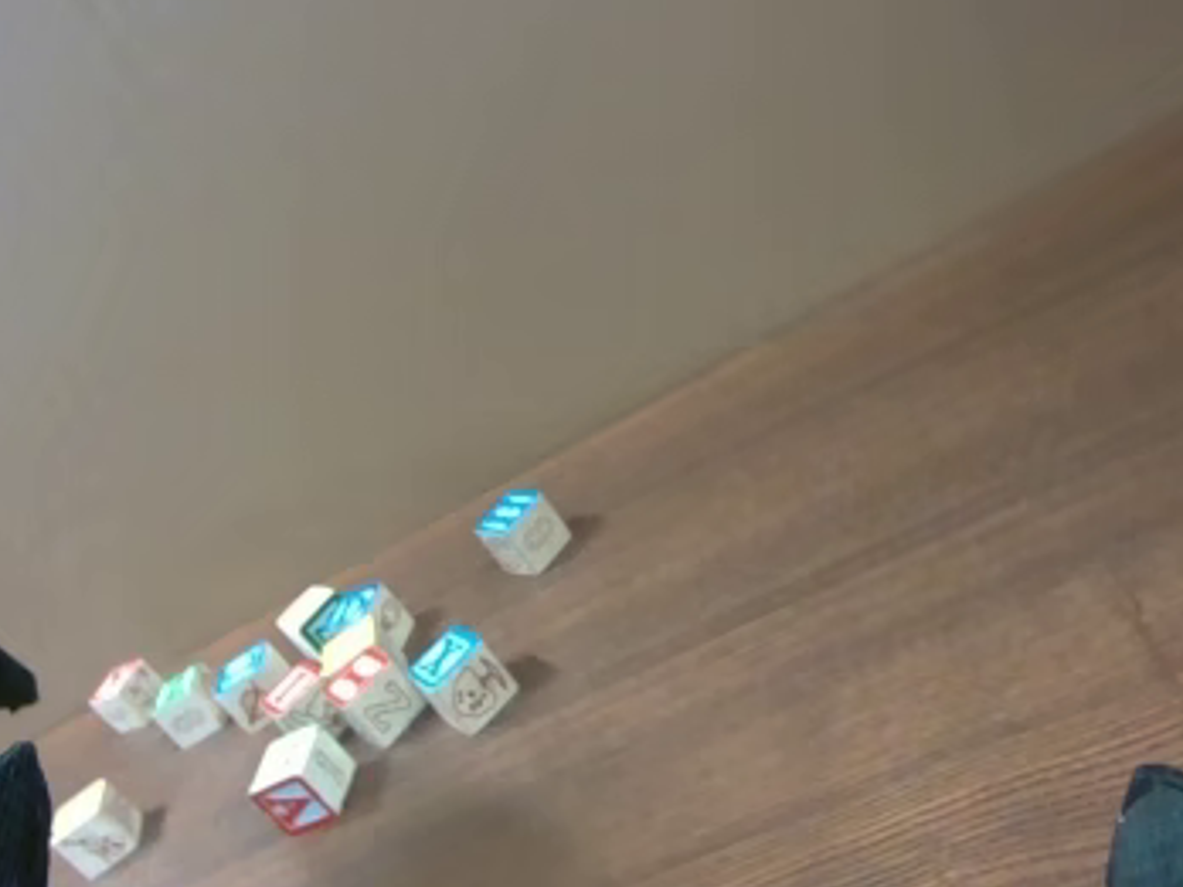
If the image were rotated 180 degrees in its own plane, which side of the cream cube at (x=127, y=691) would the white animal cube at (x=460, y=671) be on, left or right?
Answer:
Left.
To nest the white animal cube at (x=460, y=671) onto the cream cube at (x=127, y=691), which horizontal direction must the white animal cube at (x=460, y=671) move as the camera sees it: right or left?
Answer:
Left.
